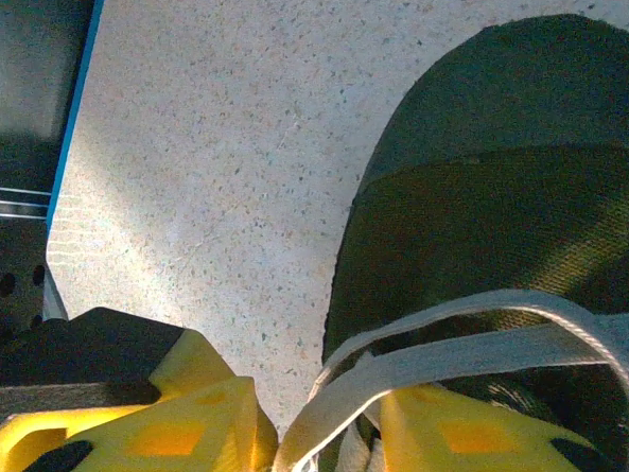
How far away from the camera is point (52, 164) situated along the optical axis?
526 mm

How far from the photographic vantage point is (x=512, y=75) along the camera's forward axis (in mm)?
106

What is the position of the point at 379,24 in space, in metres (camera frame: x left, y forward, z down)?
(-0.028, 0.182, -0.092)

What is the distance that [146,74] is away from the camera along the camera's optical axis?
339 mm

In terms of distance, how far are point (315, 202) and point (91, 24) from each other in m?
0.427

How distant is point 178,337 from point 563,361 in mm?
89

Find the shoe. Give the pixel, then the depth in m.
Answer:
[501, 196], 0.105 m

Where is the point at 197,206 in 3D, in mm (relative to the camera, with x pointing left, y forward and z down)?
(77, 274, -20)

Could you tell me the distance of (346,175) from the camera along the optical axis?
19.0 centimetres

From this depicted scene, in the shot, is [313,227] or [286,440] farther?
[313,227]

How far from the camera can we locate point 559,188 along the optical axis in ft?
0.315

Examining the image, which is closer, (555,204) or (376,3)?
(555,204)

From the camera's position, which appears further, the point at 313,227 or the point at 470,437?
the point at 313,227

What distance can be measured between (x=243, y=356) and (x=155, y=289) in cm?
11.3

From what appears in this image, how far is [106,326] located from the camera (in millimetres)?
109

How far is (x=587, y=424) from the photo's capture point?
3.39 inches

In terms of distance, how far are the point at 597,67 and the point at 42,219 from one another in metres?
0.628

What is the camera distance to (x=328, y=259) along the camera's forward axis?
194mm
